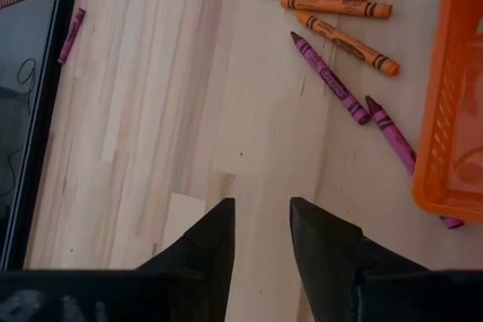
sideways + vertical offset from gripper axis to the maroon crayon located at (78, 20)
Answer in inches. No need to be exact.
Left by 9 in and up by 4 in
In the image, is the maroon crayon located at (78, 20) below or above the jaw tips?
Above
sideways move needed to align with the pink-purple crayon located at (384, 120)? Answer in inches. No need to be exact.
Right by 3 in
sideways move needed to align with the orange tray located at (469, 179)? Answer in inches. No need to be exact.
Right by 5 in
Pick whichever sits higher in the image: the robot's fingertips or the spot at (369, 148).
The spot at (369, 148)
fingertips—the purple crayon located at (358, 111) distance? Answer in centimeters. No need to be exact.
12 cm
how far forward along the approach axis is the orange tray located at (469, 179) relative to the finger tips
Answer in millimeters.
51 mm
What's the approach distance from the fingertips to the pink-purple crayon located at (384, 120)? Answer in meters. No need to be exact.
0.08 m
